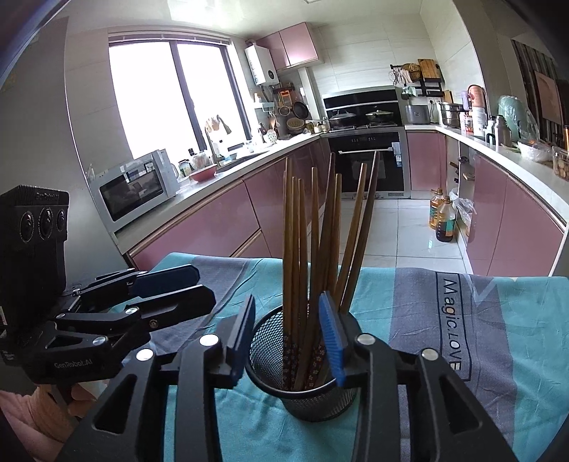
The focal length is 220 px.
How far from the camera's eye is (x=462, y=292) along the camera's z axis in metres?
0.22

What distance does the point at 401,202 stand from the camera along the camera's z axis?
6.623 ft

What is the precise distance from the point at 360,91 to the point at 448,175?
4.512 feet

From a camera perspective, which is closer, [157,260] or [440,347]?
[440,347]

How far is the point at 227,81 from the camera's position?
1.80 metres

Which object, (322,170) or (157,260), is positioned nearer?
(157,260)

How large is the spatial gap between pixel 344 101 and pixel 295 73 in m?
0.77

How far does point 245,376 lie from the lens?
224 mm

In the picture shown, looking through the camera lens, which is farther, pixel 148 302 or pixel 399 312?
pixel 399 312

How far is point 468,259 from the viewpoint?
1047mm

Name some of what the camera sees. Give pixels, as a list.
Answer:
- chopsticks [312,248]
- mesh cup [302,394]
- bench [480,355]

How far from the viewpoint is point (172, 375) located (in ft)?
0.20

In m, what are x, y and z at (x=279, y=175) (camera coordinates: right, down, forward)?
(-0.043, -0.497, 1.480)

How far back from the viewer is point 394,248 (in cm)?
146.8

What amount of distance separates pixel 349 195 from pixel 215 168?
5.465ft

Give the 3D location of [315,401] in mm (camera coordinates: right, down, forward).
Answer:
(22, 114, 130)

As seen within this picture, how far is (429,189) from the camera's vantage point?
6.129 feet

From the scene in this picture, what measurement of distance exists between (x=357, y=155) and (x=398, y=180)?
500mm
